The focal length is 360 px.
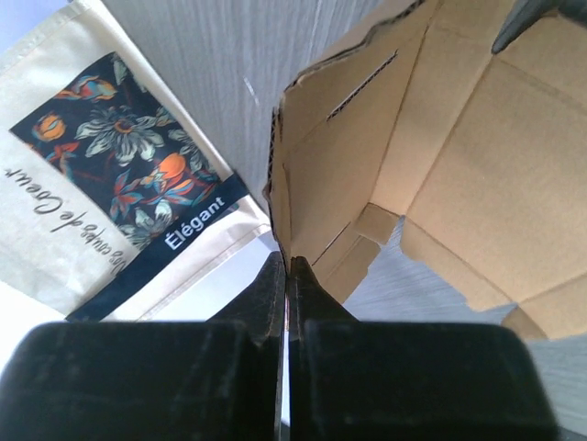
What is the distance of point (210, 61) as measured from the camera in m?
0.283

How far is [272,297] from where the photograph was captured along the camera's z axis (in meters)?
0.097

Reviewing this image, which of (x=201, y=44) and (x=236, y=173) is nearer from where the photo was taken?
(x=201, y=44)

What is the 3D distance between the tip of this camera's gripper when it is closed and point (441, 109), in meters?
0.091

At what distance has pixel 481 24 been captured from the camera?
0.387ft

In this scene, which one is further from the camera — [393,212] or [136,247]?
[136,247]

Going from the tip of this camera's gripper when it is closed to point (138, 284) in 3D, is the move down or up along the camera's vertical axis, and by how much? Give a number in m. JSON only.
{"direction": "down", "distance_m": 0.058}

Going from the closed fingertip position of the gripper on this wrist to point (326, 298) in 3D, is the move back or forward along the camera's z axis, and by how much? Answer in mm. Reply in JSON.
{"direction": "back", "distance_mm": 52}

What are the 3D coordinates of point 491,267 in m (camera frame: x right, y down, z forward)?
(0.105, 0.026, 0.191)

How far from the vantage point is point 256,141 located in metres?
0.338

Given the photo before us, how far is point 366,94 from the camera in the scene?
12.1 centimetres

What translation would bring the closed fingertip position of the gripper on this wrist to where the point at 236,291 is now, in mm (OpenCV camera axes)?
(-110, 119, 540)

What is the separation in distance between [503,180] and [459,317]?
17.9cm

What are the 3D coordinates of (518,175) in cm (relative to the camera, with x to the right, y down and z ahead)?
(9.0, -1.8, 14.4)

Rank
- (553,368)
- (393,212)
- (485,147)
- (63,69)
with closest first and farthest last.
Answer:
(485,147)
(393,212)
(553,368)
(63,69)

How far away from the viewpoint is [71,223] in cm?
34.8

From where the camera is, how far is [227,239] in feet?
1.621

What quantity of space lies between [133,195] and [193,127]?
0.106 meters

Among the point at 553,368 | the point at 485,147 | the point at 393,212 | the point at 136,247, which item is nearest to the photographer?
the point at 485,147

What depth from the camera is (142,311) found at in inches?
17.99

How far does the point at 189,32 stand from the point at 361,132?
0.207m

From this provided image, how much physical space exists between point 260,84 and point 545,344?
259mm

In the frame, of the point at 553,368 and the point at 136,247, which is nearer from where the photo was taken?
the point at 553,368

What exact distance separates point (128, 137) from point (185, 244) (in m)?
0.141

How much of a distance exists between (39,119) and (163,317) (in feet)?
1.407

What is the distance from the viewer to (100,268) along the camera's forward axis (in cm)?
39.4

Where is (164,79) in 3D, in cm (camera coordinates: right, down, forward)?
(-14.5, -15.7, 39.8)
